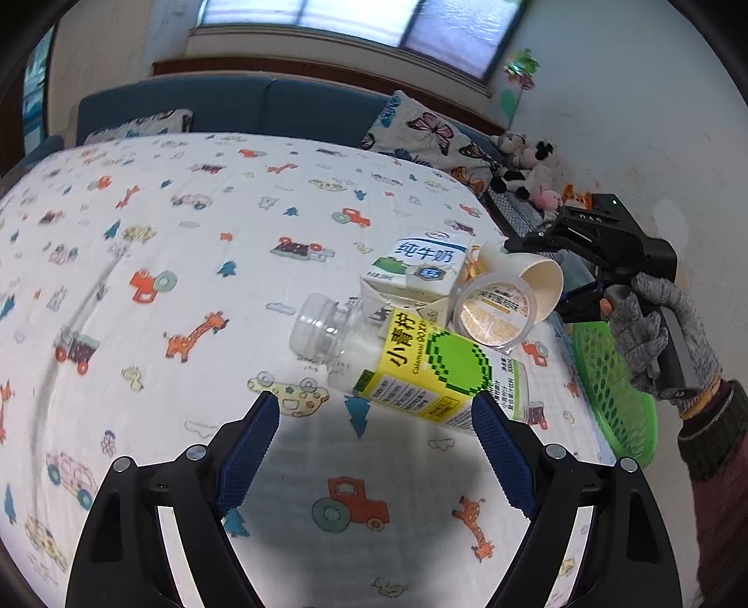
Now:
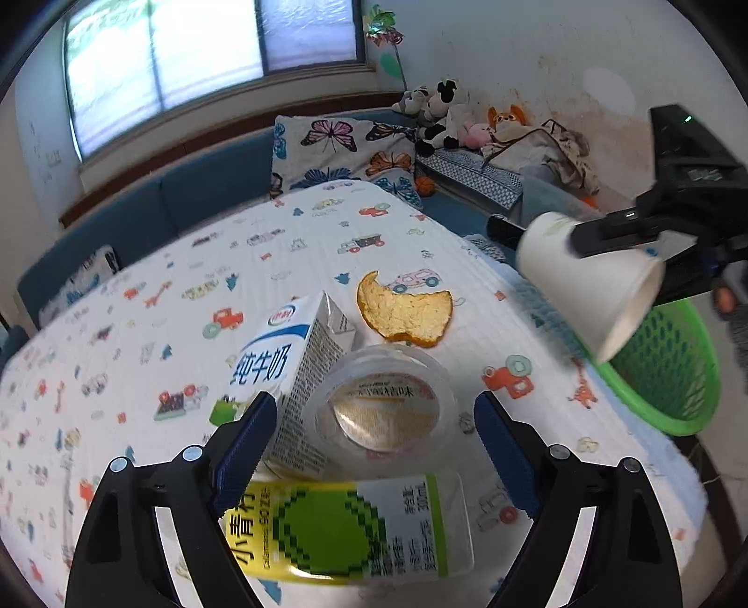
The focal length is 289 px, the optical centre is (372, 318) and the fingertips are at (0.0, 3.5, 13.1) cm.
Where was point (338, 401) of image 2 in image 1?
[470, 297]
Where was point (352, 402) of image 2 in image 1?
[475, 302]
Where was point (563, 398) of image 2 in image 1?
[560, 381]
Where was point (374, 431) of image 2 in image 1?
[478, 327]
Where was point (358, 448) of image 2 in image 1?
[466, 332]
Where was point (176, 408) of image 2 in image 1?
[299, 253]
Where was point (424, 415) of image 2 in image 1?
[514, 327]
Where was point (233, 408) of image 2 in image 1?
[403, 265]
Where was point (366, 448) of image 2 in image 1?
[470, 335]
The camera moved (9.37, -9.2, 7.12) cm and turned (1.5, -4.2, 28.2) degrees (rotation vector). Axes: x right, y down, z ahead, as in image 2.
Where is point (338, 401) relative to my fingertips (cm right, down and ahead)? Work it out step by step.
In image 1: (470, 297)
Lens distortion: small
With the camera's turn undone = (470, 297) rotated by (-1.5, 4.2, -28.2) degrees = (473, 254)
Parallax in y = 254 - 401 = -147 px
Pixels from centre = 254 - 318 = -64 px
Depth = (focal length * move down - pixels from centre * move ahead) / parallax = (289 * (-9.2) - (-64) * 7.12) / (-147) = (-2658.8 - (-455.68)) / (-147) = -2203.12 / (-147) = 15.0 cm
Right of the camera: about -1.8 cm
Down from the camera: about 4.5 cm
From the fingertips = (right, down, depth) - fingertips = (-1.8, 4.5, 15.0) - (0.0, 3.5, 13.1) = (-1.8, 1.0, 1.9) cm
If I closed now, would that point be between the fingertips? no
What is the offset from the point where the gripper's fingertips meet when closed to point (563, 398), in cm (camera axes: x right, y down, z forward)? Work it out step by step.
In image 1: (560, 381)
Lens distortion: too large to triangulate
Depth by eye: about 17.1 cm
Right of the camera: about 13.9 cm
Down from the camera: about 5.9 cm
From the fingertips = (right, down, depth) - fingertips = (13.9, 5.9, 17.1) - (0.0, 3.5, 13.1) = (13.9, 2.4, 4.0) cm
If I closed now, would that point be between the fingertips? no
